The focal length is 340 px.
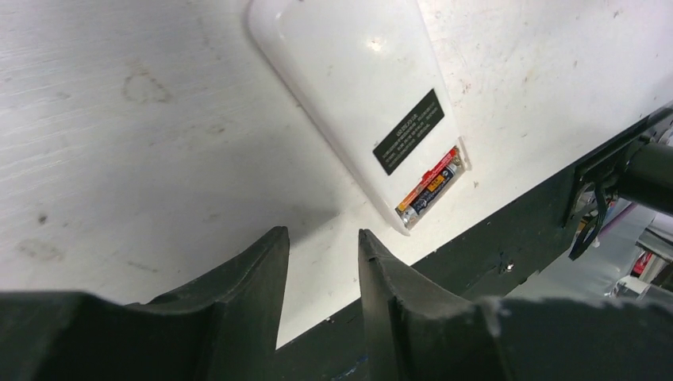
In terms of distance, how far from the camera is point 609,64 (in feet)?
0.84

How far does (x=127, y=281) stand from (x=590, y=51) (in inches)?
11.87

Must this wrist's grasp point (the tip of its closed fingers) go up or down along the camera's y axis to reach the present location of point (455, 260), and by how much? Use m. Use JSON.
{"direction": "down", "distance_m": 0.032}

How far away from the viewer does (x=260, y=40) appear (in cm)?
10.7

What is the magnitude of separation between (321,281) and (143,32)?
13.4 centimetres

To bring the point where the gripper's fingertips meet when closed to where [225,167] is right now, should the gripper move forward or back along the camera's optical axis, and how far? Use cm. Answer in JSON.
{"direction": "back", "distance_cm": 2.4}

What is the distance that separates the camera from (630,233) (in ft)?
1.82

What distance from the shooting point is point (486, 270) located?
0.29 metres

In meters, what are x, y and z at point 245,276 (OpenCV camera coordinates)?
(-0.023, 0.021, 0.089)

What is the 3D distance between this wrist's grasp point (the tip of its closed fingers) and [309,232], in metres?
0.01

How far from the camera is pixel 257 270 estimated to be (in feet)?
0.31

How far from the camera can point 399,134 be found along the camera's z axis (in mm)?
141

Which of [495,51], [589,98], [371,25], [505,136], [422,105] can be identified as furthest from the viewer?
[589,98]

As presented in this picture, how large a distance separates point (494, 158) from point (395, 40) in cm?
13.7

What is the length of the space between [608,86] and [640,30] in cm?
4.3

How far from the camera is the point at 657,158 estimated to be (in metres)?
0.32

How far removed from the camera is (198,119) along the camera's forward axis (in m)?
0.11

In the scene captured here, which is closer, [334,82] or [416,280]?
[416,280]

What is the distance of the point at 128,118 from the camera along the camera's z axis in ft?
0.33

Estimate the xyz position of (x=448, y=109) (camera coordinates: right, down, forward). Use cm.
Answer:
(5.0, -3.8, 15.1)

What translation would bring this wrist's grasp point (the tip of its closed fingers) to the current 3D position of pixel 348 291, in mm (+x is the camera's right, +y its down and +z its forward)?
(13, 39, 50)

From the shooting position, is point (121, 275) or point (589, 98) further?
point (589, 98)

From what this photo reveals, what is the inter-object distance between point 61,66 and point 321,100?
7.2cm

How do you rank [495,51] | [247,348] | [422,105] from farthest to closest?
[495,51]
[422,105]
[247,348]

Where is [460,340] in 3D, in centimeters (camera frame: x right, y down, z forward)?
(1.4, 1.6, 3.8)

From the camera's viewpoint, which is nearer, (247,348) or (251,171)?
(247,348)

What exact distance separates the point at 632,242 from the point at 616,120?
410 millimetres
